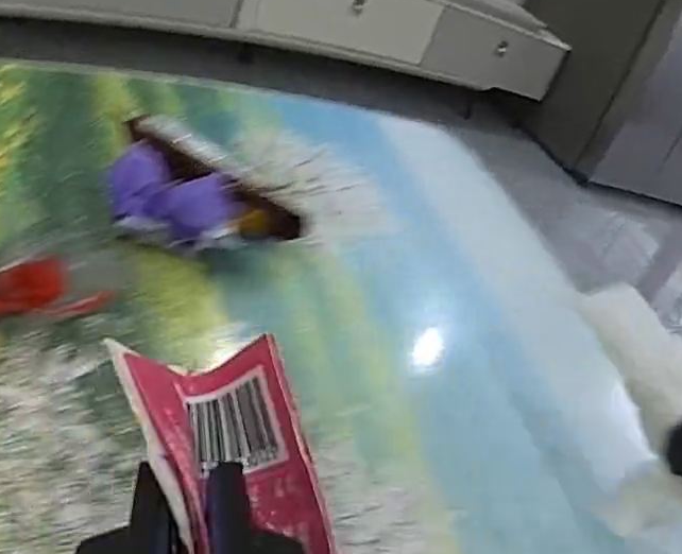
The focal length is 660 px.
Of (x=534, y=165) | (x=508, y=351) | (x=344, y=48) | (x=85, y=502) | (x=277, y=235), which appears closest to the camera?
(x=85, y=502)

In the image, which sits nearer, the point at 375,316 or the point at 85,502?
the point at 85,502

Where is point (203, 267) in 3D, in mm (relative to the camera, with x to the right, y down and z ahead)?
(-64, -4, 302)

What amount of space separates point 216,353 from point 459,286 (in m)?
0.170

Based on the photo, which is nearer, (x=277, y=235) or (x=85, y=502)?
(x=85, y=502)

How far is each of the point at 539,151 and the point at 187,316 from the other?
6.979 ft

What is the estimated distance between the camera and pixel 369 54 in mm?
1791

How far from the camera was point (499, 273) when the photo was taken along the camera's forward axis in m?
0.414

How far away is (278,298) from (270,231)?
0.037m

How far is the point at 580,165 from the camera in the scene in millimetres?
2120

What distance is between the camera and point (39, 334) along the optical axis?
234mm

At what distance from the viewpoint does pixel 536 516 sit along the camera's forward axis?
0.271 meters

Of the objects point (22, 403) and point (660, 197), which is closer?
point (22, 403)

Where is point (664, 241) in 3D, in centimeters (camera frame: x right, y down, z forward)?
(118.1, -13.6, 215.2)

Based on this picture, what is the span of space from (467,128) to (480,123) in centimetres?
13.1

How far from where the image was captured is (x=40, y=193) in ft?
0.972

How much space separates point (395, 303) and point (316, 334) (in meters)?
0.061

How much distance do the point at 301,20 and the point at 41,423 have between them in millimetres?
1593

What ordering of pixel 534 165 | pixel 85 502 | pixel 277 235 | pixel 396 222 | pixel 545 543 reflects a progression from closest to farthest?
1. pixel 85 502
2. pixel 545 543
3. pixel 277 235
4. pixel 396 222
5. pixel 534 165

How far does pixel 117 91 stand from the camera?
40.1 centimetres

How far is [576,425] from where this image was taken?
331mm

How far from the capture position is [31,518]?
179mm

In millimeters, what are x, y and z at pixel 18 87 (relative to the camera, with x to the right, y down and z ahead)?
(-198, -124, 364)
